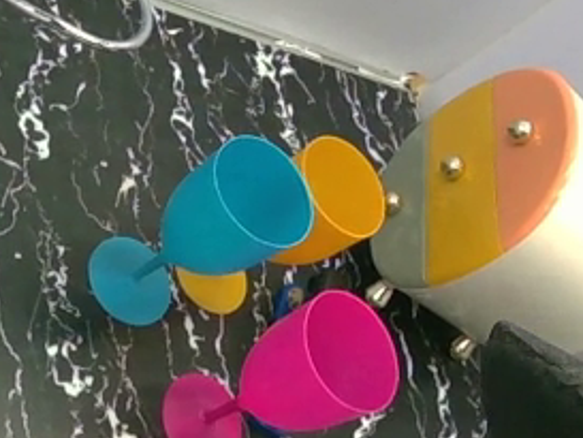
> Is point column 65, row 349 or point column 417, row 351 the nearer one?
Point column 65, row 349
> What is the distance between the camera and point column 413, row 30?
103.5 cm
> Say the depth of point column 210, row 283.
70.6 cm
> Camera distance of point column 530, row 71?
79.9 cm
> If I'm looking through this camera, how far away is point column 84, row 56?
72.8 cm
